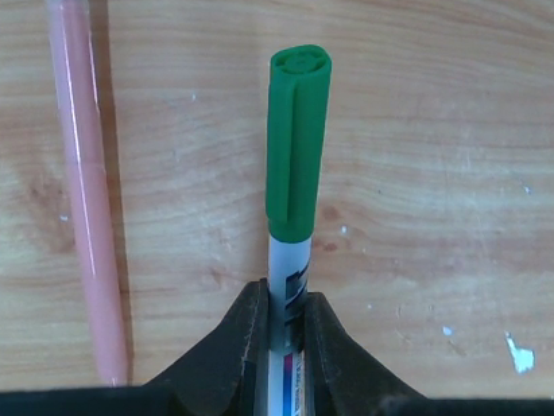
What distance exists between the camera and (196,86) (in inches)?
6.44

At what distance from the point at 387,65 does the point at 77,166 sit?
9.7 cm

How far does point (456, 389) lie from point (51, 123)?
0.164 m

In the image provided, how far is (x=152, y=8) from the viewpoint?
15.9 cm

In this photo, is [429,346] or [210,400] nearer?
[210,400]

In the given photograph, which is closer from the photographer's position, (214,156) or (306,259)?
(306,259)

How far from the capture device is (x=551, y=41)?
0.154 meters

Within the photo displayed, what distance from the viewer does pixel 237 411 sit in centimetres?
8.0

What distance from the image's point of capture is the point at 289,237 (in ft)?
0.382

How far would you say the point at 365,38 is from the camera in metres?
0.157

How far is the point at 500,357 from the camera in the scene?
179mm

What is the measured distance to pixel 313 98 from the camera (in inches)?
3.92

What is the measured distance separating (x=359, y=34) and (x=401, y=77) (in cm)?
1.8

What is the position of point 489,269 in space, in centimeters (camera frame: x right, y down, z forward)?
(7.1, 2.1, 17.2)

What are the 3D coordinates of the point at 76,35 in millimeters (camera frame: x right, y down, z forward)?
(-56, -48, 150)

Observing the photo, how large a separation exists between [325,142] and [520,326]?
0.303 feet

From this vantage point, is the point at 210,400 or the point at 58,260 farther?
the point at 58,260

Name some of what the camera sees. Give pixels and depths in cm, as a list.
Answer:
- pale red pen (86, 174): 15.9 cm
- green pen (289, 265): 12.1 cm
